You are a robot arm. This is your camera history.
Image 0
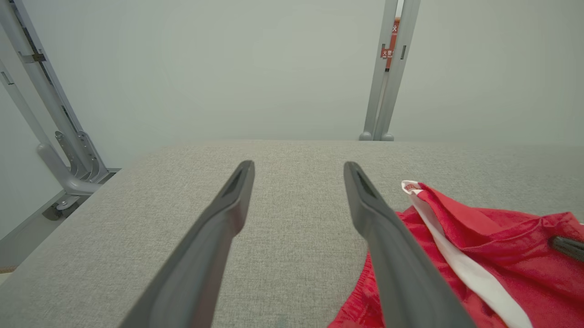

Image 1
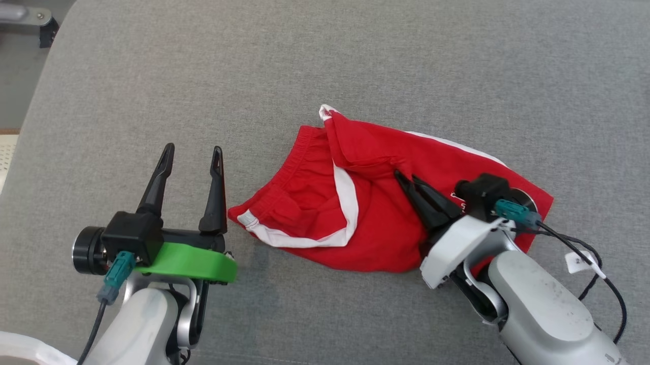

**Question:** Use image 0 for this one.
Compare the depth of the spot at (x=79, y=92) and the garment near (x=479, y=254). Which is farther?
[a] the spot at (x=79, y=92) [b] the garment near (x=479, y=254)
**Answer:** a

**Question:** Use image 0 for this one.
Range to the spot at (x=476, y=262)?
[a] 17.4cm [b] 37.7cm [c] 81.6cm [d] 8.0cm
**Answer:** a

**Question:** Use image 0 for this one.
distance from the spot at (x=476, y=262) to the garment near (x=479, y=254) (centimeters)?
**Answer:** 0.7cm

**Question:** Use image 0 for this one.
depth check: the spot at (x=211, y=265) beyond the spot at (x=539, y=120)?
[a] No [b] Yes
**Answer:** a

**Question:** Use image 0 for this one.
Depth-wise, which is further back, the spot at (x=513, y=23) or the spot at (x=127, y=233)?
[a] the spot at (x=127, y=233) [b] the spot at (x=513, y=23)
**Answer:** b

